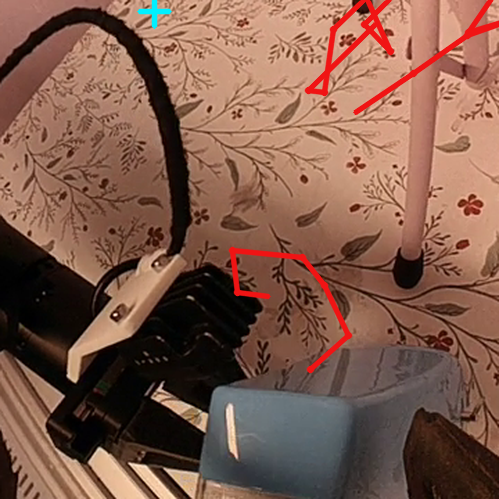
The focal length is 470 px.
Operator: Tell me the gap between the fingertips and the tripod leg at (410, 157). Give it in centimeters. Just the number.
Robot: 18.6
